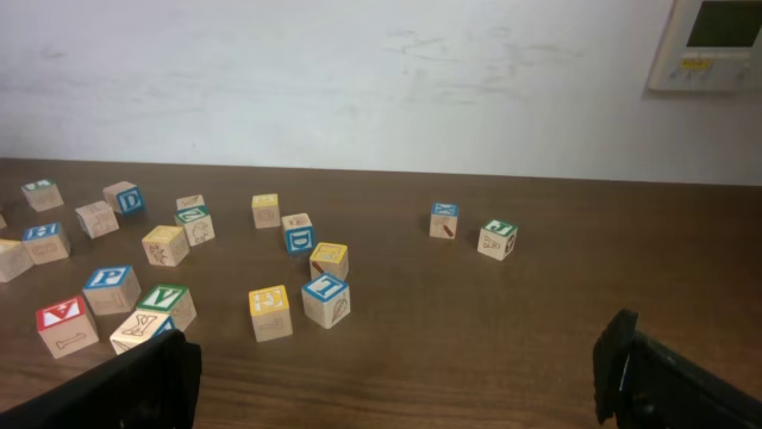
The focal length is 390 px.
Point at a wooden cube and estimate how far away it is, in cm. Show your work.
Location: (67, 329)
Edge pixels: (57, 304), (75, 350)
Size in the image = √((75 - 57)² + (350 - 304)²) = 49 px
Actual size ≈ 4.1 cm
Depth = focal length · actual size / size in the image = 390 · 4.1 / 49 = 32.6 cm
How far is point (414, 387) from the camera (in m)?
0.28
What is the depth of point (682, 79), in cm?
52.3
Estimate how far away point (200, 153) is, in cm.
65.1
